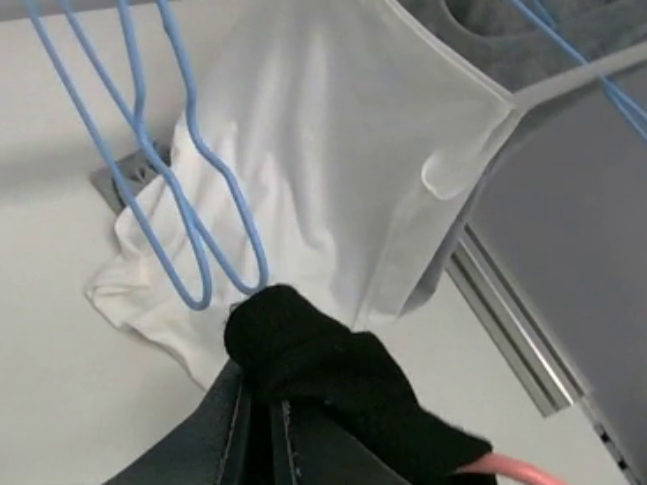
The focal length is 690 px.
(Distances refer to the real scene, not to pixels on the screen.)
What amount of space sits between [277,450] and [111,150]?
608 millimetres

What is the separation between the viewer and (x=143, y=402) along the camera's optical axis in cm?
54.1

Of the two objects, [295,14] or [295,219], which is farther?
[295,219]

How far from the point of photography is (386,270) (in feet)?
1.940

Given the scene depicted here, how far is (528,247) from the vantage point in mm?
767

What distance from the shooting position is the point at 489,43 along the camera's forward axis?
1.660 ft

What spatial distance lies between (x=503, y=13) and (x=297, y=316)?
1.415ft

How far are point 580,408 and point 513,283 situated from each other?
0.142 meters

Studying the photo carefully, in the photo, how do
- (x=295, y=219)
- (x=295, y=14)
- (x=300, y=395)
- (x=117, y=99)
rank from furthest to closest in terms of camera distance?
(x=117, y=99) → (x=295, y=219) → (x=295, y=14) → (x=300, y=395)

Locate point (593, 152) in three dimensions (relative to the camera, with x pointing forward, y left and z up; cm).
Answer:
(67.3, -25.1, 8.3)

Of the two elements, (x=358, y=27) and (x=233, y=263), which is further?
(x=233, y=263)

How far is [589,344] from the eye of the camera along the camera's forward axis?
736 millimetres

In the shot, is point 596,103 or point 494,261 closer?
point 596,103

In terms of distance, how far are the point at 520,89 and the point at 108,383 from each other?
379 mm

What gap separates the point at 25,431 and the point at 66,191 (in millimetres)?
224

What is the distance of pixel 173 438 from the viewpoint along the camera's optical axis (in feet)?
0.313

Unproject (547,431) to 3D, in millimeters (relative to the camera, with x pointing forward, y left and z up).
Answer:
(669, -214, -182)

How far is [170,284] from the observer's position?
58.4 centimetres

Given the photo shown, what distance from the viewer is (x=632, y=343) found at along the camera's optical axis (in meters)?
0.696

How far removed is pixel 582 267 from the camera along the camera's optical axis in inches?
28.27

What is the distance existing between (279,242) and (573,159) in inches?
11.98

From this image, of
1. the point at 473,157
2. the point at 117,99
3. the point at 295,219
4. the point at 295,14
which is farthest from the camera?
the point at 117,99

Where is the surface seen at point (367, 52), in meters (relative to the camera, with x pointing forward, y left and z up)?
(0.535, -0.032, 0.143)
